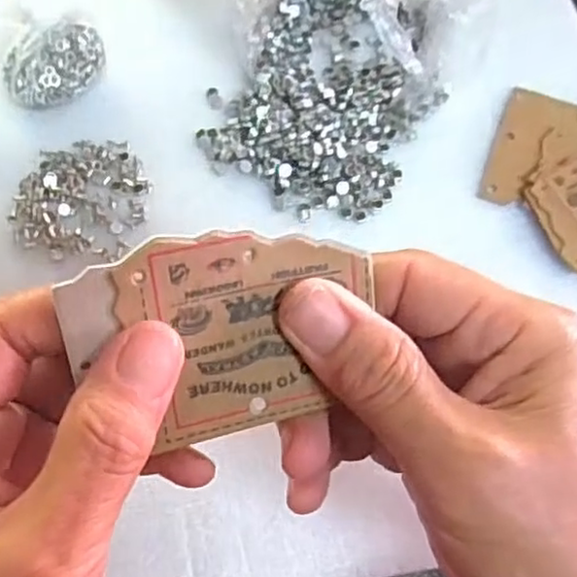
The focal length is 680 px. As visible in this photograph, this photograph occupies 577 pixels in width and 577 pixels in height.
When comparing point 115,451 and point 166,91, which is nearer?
point 115,451

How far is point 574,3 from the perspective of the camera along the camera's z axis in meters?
0.46

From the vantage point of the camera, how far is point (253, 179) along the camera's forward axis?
14.71 inches

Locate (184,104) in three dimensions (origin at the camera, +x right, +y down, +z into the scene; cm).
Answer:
(-6.1, -10.4, 39.8)

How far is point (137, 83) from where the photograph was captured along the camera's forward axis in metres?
0.40

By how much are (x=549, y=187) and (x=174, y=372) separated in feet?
0.90

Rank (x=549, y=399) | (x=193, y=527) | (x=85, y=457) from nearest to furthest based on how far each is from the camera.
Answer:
(x=85, y=457), (x=549, y=399), (x=193, y=527)

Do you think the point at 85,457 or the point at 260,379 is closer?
the point at 85,457

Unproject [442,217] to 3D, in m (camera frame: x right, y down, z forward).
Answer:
(0.078, -0.035, 0.374)

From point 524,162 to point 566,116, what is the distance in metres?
0.04

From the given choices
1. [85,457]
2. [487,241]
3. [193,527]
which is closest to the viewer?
[85,457]

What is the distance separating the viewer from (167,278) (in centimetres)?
16.9

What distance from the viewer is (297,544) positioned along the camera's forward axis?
28.8 centimetres

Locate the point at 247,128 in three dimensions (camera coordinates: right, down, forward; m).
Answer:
(-0.024, -0.085, 0.382)

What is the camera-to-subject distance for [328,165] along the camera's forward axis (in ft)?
1.22

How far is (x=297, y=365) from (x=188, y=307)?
0.119 feet

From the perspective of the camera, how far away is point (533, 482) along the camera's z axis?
0.16 metres

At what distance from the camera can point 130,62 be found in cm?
40.8

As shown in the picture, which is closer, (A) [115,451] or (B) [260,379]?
(A) [115,451]

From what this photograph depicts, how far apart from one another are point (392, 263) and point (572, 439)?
63mm

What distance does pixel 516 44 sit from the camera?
17.01 inches

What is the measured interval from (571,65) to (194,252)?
33.6 centimetres

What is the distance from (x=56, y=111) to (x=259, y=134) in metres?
0.12
